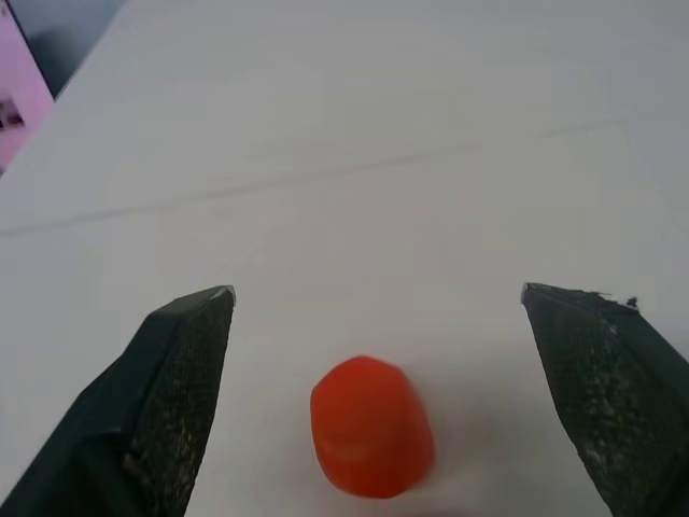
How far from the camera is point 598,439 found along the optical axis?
0.072 metres

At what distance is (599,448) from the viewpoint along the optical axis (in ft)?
0.236

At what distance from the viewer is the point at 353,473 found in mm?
106

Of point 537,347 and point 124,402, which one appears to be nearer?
point 124,402

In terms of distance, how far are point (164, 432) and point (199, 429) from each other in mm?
13

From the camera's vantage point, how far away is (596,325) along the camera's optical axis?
7.3cm

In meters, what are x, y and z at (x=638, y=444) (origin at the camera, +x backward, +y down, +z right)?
(-0.064, 0.028, 0.045)

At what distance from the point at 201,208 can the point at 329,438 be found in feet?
0.580

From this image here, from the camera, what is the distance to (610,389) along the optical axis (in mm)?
69

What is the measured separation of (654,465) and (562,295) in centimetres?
3.4

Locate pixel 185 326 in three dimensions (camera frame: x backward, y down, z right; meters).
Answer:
(-0.072, 0.011, -0.027)

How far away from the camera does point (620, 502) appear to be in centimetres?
6.7

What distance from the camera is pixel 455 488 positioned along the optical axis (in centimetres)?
10.2

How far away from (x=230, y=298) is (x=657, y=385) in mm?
82

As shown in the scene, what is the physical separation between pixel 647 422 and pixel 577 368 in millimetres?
17

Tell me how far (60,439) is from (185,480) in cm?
2.2

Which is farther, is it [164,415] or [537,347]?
[537,347]

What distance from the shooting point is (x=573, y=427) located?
0.079 m

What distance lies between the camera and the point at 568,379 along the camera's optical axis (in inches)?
3.19

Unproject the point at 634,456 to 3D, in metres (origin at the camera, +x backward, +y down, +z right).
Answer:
(-0.065, 0.030, 0.045)

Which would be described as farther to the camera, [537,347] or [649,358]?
[537,347]
